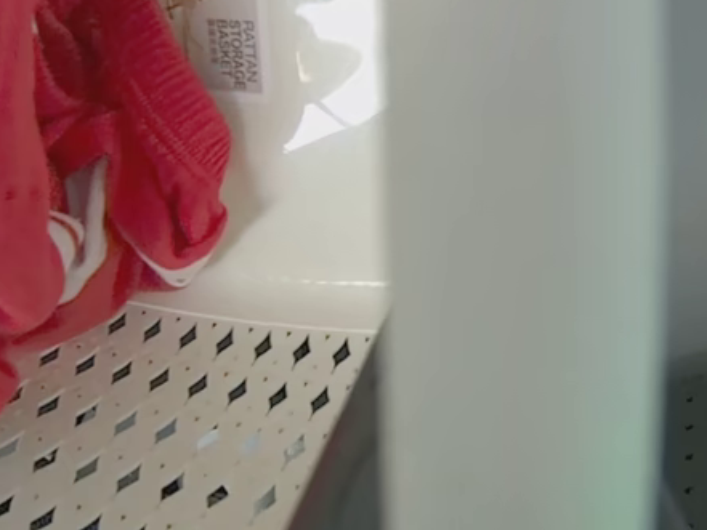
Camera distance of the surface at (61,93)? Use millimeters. 223
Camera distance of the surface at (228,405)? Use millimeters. 223
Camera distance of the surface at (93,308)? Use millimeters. 232
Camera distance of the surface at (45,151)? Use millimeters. 210
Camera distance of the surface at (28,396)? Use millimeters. 222
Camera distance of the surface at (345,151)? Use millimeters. 227
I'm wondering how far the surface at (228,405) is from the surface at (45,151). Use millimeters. 80
